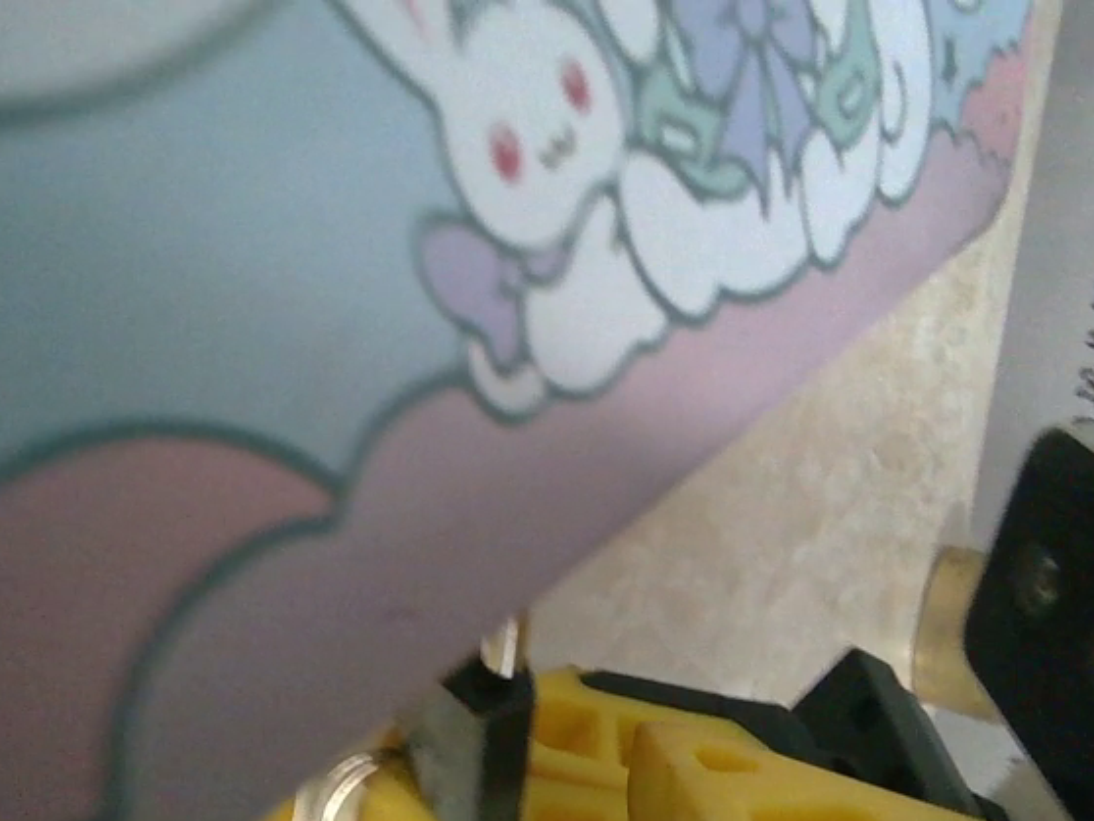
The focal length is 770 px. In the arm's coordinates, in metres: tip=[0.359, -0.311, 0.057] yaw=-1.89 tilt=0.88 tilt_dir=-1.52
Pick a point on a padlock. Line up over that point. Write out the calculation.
Padlock: at (465, 735)
Where the gripper would land: (462, 758)
Gap right in the image ≈ 0.000 m
Gap up in the image ≈ 0.003 m
Image right, in the arm's axes = (cos(yaw), sin(yaw)) = (cos(-1.89), sin(-1.89)) = (-0.314, -0.949)
Image up, in the arm's axes = (-sin(yaw), cos(yaw)) = (0.949, -0.314)
Move = gap right * image right + gap up * image up = 0.000 * (-0.314, -0.949) + 0.003 * (0.949, -0.314) = (0.003, -0.001) m
Target = tip + move = (0.359, -0.311) + (0.003, -0.001) = (0.362, -0.312) m
Length of the move = sqrt(0.003^2 + (-0.001)^2) = 0.003 m
Lined up to begin with (within 0.02 m)? 0.003 < 0.02, so yes
